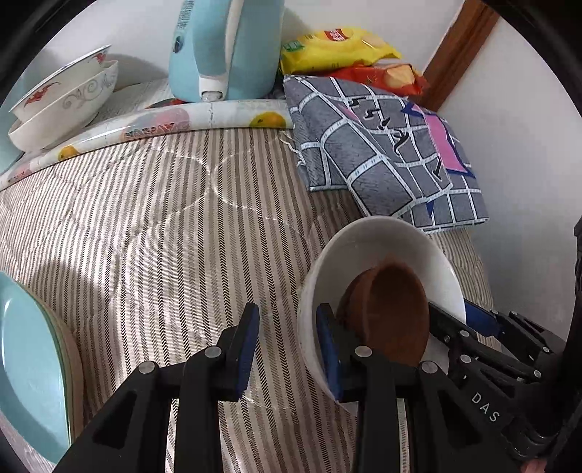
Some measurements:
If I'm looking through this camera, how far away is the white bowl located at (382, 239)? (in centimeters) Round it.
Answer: 13cm
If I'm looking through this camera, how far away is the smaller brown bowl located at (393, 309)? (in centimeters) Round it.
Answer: 13cm
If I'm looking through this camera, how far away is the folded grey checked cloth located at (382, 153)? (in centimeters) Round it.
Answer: 15cm
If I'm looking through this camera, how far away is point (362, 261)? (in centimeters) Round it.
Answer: 14cm
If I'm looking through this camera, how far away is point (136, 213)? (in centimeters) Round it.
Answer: 15cm
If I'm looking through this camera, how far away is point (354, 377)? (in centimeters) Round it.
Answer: 7cm
